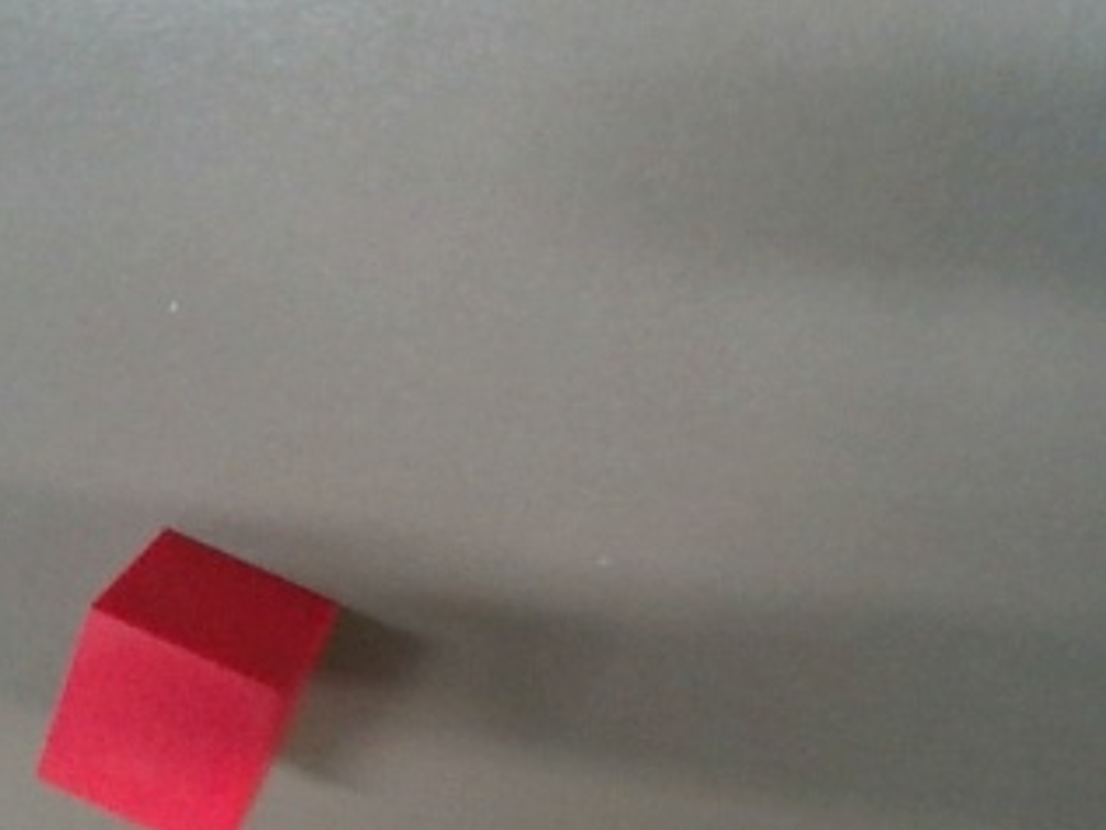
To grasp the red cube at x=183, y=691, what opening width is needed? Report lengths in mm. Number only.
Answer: 39
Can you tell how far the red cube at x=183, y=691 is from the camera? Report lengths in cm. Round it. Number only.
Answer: 22
